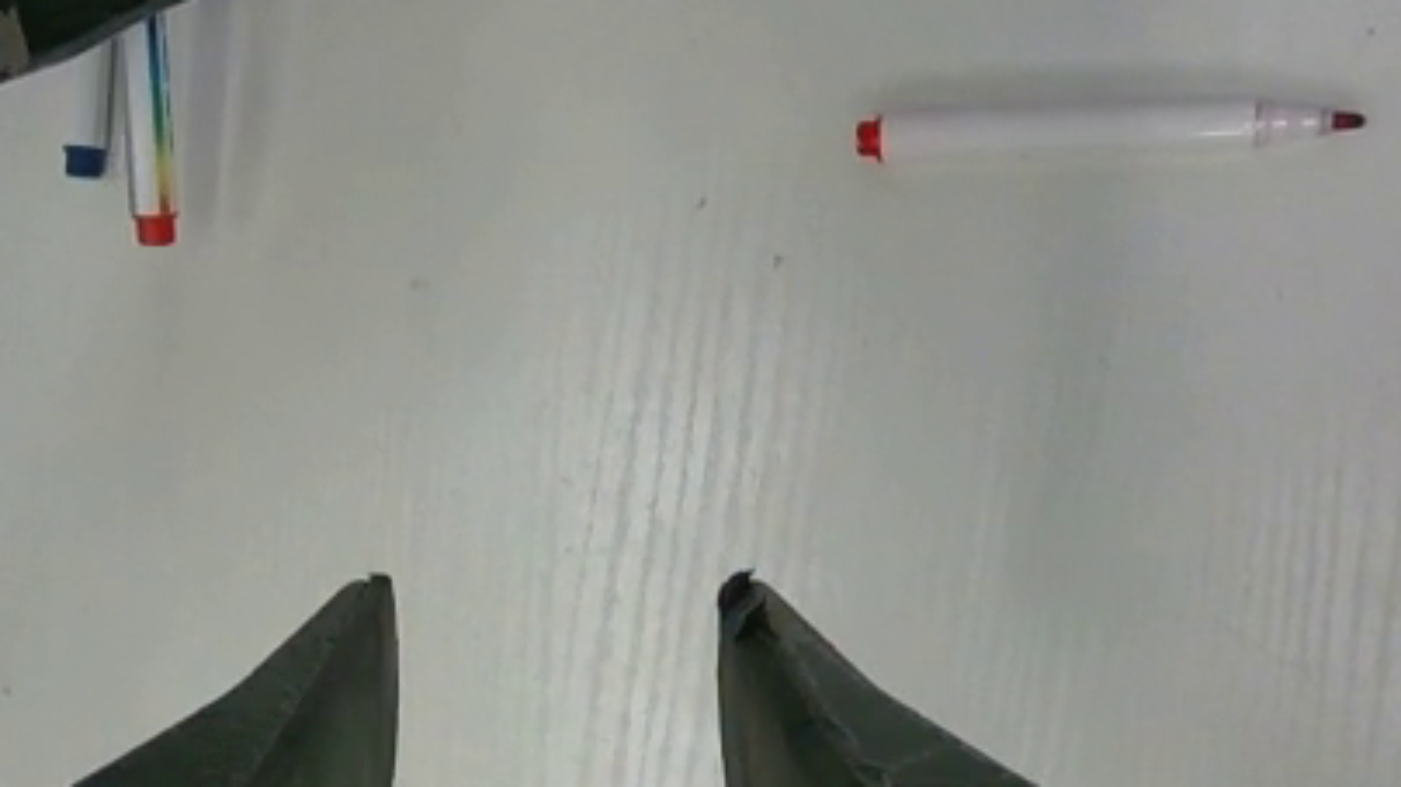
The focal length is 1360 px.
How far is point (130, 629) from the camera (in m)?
0.349
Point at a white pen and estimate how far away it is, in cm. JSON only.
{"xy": [1201, 126], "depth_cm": 24.4}
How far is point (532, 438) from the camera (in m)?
0.302
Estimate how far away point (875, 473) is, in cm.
27.2
